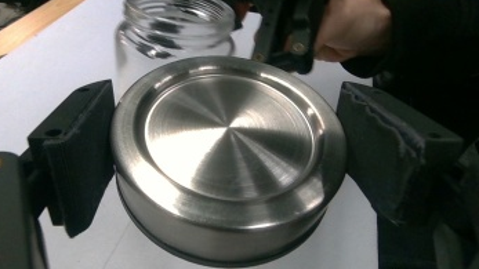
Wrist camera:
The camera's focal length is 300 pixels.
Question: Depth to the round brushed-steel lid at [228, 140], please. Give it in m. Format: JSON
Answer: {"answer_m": 0.092}

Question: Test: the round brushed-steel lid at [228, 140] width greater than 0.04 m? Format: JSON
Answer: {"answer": true}

